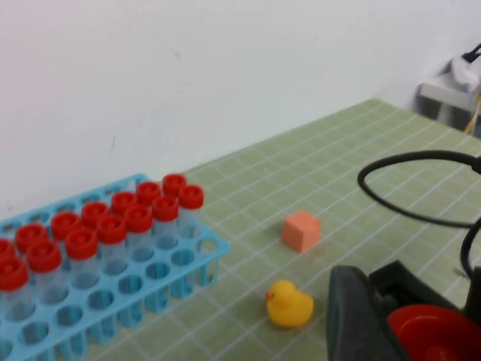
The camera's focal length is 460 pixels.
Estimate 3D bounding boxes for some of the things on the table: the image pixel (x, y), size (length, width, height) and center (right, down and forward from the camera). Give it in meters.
- yellow rubber duck: [287, 307], [0.051, 0.030, 0.041], [0.052, 0.139, 0.496] m

